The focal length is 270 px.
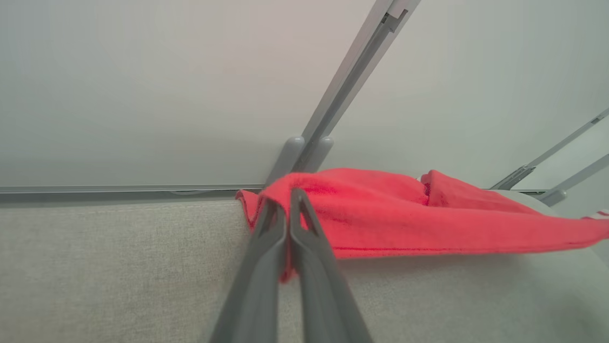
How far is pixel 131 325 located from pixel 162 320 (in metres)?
0.017

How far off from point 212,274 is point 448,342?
0.666 ft

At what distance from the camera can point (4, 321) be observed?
0.394 ft

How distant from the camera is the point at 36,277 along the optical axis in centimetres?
13.7

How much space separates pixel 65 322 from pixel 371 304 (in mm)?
202

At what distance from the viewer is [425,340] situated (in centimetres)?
21.3

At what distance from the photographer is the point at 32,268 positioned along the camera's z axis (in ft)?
0.454

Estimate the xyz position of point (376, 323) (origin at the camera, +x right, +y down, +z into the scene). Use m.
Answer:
(0.055, 0.117, 0.202)

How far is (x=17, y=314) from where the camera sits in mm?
124

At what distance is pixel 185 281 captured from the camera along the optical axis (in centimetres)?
17.1

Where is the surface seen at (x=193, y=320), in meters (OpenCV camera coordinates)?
(-0.069, 0.093, 0.158)

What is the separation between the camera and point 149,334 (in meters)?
0.144

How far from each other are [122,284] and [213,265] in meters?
0.056

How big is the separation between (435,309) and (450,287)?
0.131ft

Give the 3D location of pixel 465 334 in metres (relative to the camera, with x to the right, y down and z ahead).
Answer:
(0.146, 0.147, 0.237)

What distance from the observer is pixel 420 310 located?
0.231 m

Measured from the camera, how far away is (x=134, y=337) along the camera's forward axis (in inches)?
5.52
